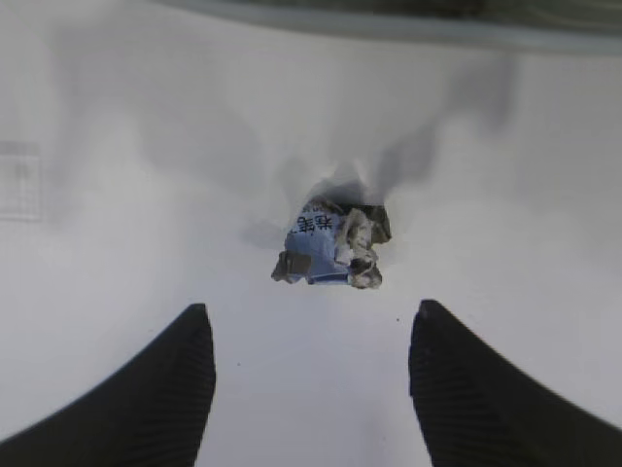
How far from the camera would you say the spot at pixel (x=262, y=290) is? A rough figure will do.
19 centimetres
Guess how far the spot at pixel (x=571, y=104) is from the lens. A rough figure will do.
16 centimetres
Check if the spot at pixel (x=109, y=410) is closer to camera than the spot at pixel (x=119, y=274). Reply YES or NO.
YES
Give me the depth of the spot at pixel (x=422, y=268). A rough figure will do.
18 centimetres
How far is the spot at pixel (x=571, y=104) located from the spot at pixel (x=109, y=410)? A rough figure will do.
16 centimetres
